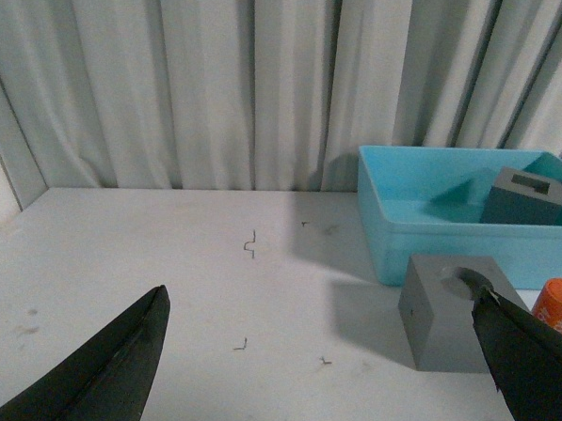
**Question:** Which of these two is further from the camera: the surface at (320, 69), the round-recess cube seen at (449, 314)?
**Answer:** The surface at (320, 69).

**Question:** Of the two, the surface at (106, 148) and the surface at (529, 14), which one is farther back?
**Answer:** The surface at (106, 148).

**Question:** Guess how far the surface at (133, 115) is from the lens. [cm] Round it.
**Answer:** 60 cm.

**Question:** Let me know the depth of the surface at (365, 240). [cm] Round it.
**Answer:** 56 cm.

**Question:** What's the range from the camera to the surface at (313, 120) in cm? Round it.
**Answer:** 61 cm.

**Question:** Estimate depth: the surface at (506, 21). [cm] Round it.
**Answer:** 53 cm.

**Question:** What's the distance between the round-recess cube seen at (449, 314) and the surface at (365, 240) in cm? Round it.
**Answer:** 24 cm.

